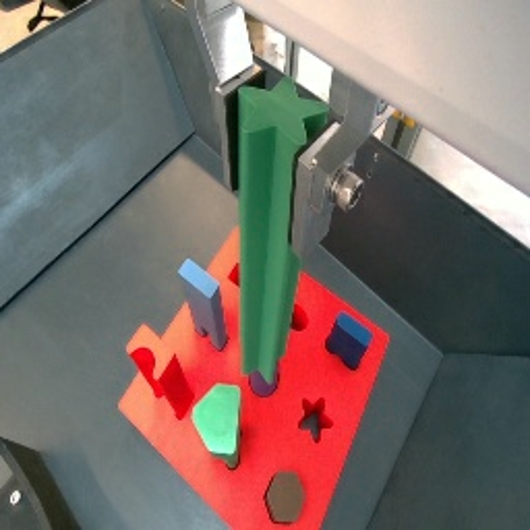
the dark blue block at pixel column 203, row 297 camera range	0.305 meters
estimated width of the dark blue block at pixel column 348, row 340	0.040 meters
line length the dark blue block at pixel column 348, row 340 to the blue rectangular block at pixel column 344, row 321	0.017 meters
